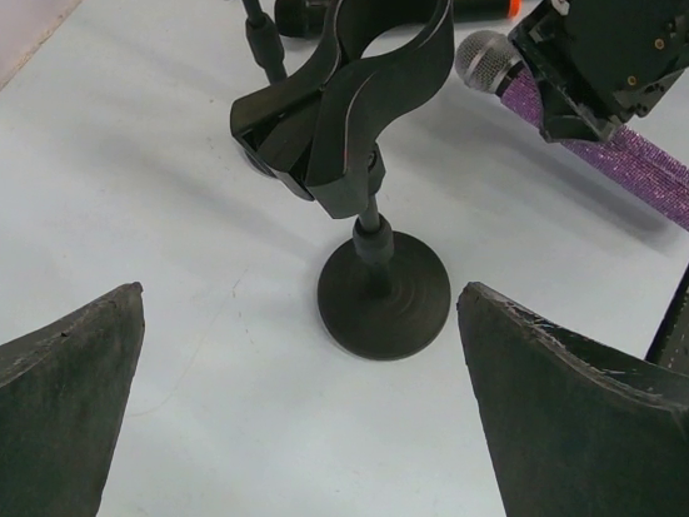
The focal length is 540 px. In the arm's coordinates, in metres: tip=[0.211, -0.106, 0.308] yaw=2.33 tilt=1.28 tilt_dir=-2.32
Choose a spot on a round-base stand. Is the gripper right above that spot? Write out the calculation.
Round-base stand: at (384, 322)
Where the gripper would land: (380, 402)
Offset right in the image ~ 0.008 m
Offset up in the image ~ 0.060 m
Image right, in the arm's axes = (cos(yaw), sin(yaw)) = (cos(2.33), sin(2.33)) = (-0.688, 0.725)
Image up, in the arm's axes = (-sin(yaw), cos(yaw)) = (-0.725, -0.688)
Move = offset right * image right + offset up * image up = 0.008 * (-0.688, 0.725) + 0.060 * (-0.725, -0.688) = (-0.049, -0.035) m
Target = tip + move = (0.211, -0.106) + (-0.049, -0.035) = (0.162, -0.141) m
Distance to move = sqrt((-0.049)**2 + (-0.035)**2) = 0.060 m
Lined up (within 0.02 m)? 0.060 >= 0.02, so no
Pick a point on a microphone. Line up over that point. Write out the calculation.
Microphone: at (630, 160)
Where the gripper would land: (380, 402)
Offset right in the image ~ 0.205 m
Offset up in the image ~ 0.168 m
Image right, in the arm's axes = (cos(yaw), sin(yaw)) = (cos(2.33), sin(2.33)) = (-0.688, 0.725)
Image up, in the arm's axes = (-sin(yaw), cos(yaw)) = (-0.725, -0.688)
Move = offset right * image right + offset up * image up = 0.205 * (-0.688, 0.725) + 0.168 * (-0.725, -0.688) = (-0.263, 0.033) m
Target = tip + move = (0.211, -0.106) + (-0.263, 0.033) = (-0.052, -0.073) m
Distance to move = sqrt((-0.263)**2 + 0.033**2) = 0.265 m
Lined up to begin with (within 0.02 m)? 0.265 >= 0.02, so no
